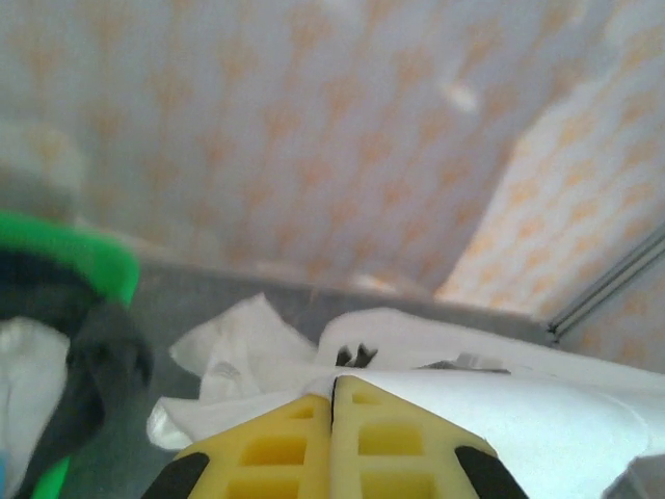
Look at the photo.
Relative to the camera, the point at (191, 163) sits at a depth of 58.4 centimeters.
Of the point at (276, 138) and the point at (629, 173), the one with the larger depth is the point at (629, 173).
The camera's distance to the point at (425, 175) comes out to 64.2 centimeters.
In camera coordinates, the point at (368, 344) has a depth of 41.8 centimeters.
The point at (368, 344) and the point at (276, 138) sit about 31.6 centimeters from each other.
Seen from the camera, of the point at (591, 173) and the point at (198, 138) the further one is the point at (591, 173).
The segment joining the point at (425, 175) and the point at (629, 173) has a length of 35.5 centimeters.
